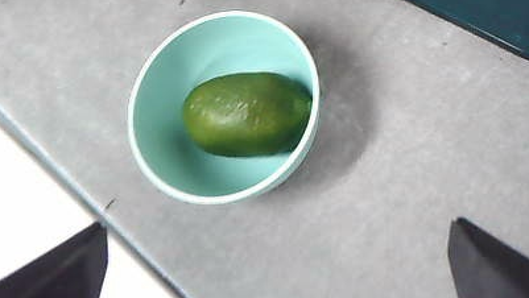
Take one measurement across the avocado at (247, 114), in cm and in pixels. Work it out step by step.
True size: about 5.2 cm
Edge pixels: (247, 73), (247, 157)
Size in pixels = 157 - 73 = 84 px
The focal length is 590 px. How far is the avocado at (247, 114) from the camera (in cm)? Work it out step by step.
Distance from the camera = focal length * true size / size in pixels = 590 * 5.2 / 84 = 36.5 cm
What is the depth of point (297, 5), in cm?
42.3
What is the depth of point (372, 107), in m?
0.381
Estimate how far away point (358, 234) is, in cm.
35.6
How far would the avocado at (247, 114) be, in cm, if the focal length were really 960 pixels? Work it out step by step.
Distance from the camera = focal length * true size / size in pixels = 960 * 5.2 / 84 = 59.4 cm
